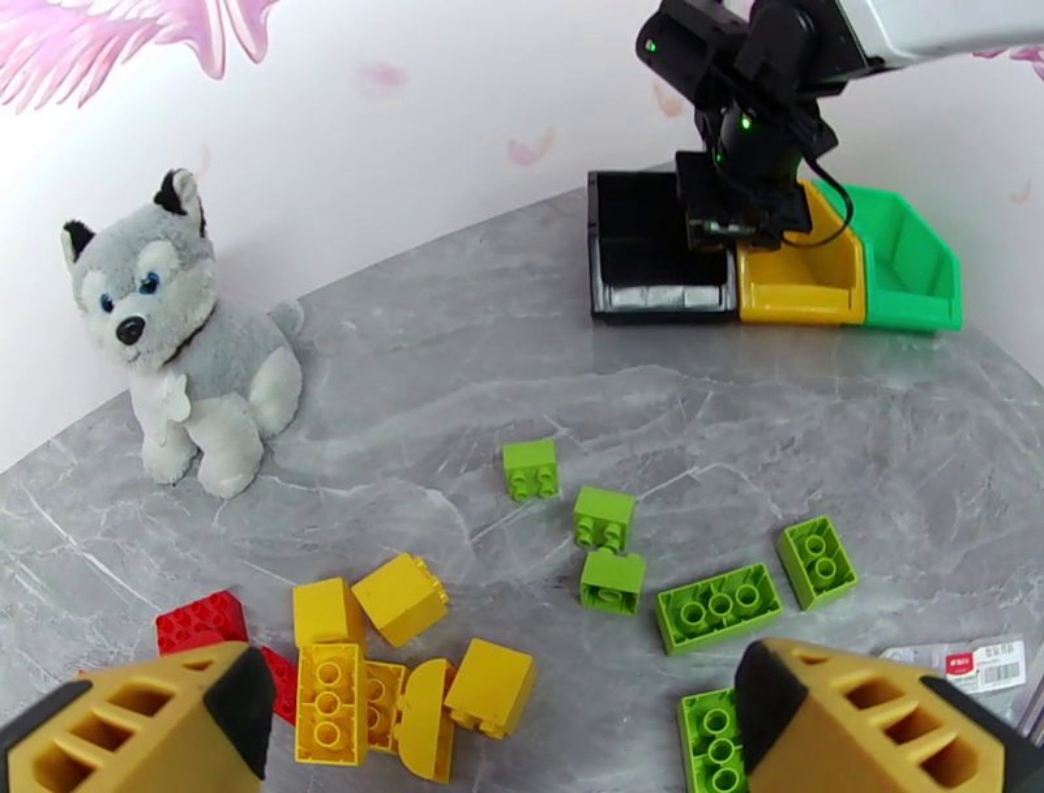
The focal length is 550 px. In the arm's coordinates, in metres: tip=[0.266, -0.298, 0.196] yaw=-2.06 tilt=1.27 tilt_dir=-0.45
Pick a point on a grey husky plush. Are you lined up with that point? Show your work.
Grey husky plush: pixel (212, 364)
Going straight down, the gripper lands at: (555, 776)
Error right in the picture ~ -0.219 m
Error up in the picture ~ 0.232 m
Picture right, in the arm's axes = (cos(yaw), sin(yaw)) = (cos(-2.06), sin(-2.06)) = (-0.470, -0.883)
Picture up, in the arm's axes = (-sin(yaw), cos(yaw)) = (0.883, -0.470)
Move = error right * picture right + error up * picture up = -0.219 * (-0.470, -0.883) + 0.232 * (0.883, -0.470) = (0.308, 0.084) m
New position = tip + move = (0.266, -0.298) + (0.308, 0.084) = (0.574, -0.214) m
Length of the move = sqrt(0.308**2 + 0.084**2) = 0.319 m
Lined up (within 0.02 m)? 0.319 >= 0.02, so no
